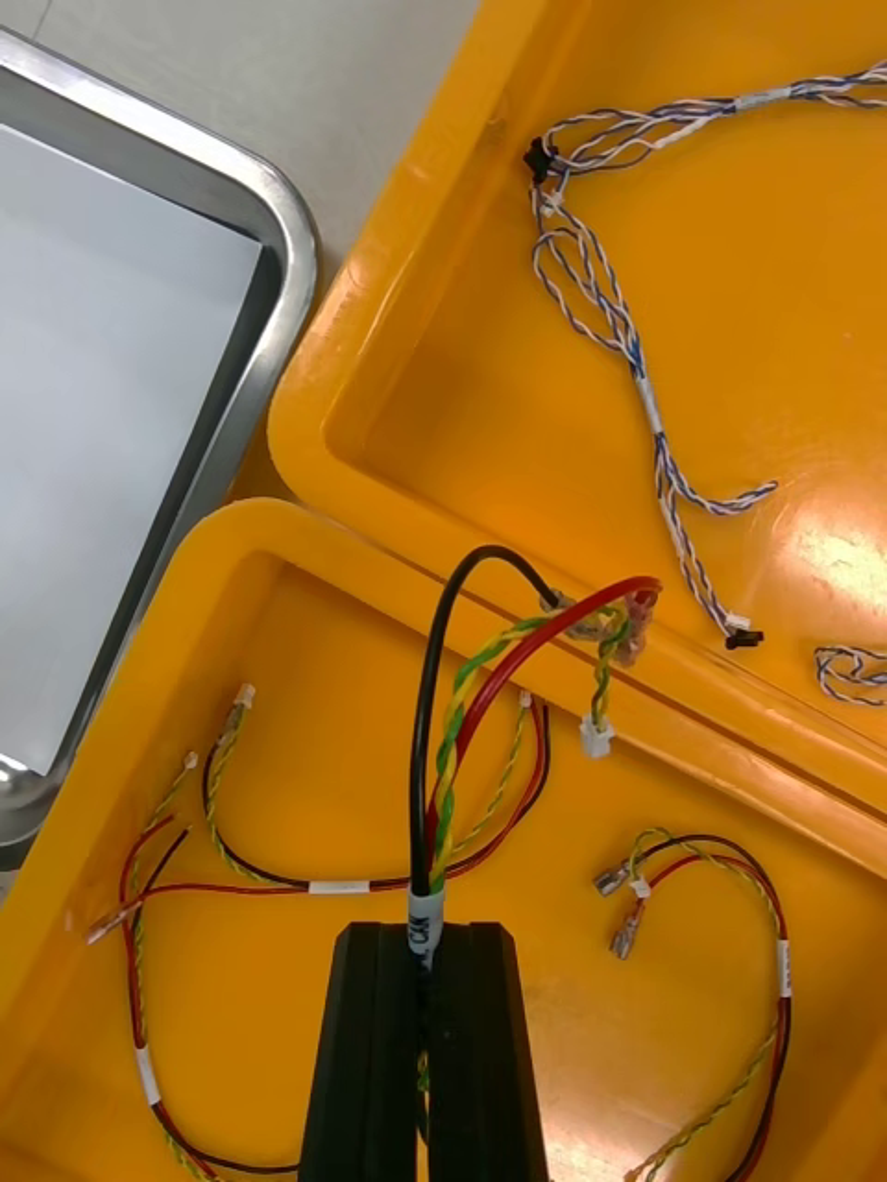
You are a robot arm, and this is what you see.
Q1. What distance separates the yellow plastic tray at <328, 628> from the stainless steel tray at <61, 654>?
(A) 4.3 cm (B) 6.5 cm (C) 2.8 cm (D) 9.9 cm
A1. D

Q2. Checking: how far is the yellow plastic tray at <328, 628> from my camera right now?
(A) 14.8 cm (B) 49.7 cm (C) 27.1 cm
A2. C

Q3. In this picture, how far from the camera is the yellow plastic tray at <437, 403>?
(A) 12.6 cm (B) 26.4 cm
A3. B

